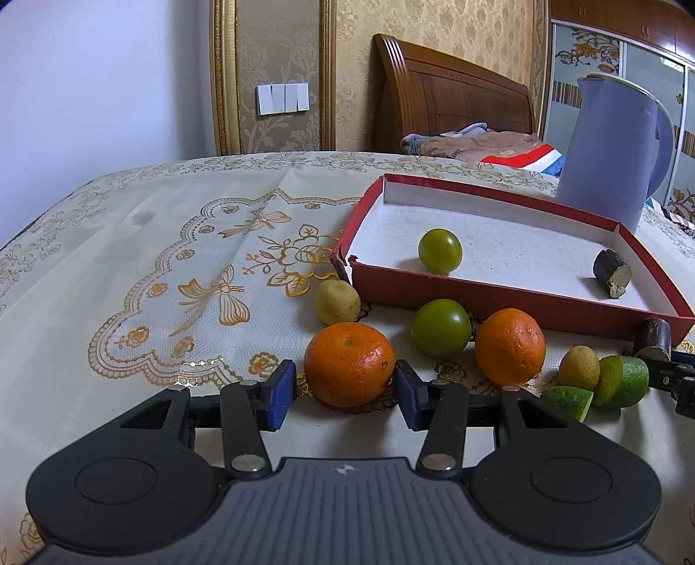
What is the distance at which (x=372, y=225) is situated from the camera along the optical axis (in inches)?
11.82

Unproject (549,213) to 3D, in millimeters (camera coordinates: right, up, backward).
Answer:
(241, 89, -320)

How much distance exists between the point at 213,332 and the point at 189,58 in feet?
2.824

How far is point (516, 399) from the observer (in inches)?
3.07

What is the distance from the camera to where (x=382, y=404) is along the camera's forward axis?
15.6 centimetres

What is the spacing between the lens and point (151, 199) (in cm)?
38.9

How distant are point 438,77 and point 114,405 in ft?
4.964

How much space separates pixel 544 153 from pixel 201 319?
1.813 m

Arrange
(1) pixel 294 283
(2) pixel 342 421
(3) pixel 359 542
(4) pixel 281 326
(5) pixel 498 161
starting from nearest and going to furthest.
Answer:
(3) pixel 359 542, (2) pixel 342 421, (4) pixel 281 326, (1) pixel 294 283, (5) pixel 498 161

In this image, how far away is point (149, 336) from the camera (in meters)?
0.187

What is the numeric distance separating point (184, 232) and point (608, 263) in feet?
1.361

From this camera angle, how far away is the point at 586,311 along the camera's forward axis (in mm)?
175

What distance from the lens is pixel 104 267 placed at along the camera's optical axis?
250mm

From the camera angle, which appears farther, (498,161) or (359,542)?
(498,161)

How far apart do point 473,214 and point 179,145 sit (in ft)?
2.618

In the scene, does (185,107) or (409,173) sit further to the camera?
(185,107)

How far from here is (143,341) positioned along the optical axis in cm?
18.2

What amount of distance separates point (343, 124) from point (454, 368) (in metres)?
1.077

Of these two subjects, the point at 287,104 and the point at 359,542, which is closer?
the point at 359,542

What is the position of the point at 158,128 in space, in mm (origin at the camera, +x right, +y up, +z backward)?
(-497, 430, -690)

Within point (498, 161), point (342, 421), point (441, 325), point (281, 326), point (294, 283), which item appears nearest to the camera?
point (342, 421)

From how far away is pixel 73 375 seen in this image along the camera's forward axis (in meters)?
0.151

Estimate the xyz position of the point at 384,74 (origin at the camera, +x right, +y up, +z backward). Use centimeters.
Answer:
(15.7, 83.5, -106.3)
